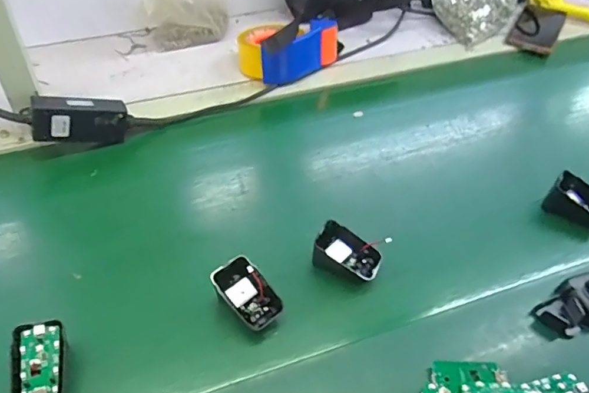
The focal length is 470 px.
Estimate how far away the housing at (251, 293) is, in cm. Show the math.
Edge pixels: (224, 264), (269, 325)
True size ≈ 7.2 cm
Size in pixels = sqrt((269 - 224)^2 + (325 - 264)^2) = 76 px
Distance = focal length * true size / size in pixels = 470 * 7.2 / 76 = 44.5 cm
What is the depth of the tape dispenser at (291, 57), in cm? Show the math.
Edge pixels: (238, 57), (338, 47)
True size ≈ 15.9 cm
Size in pixels = sqrt((338 - 238)^2 + (57 - 47)^2) = 100 px
Distance = focal length * true size / size in pixels = 470 * 15.9 / 100 = 74.7 cm
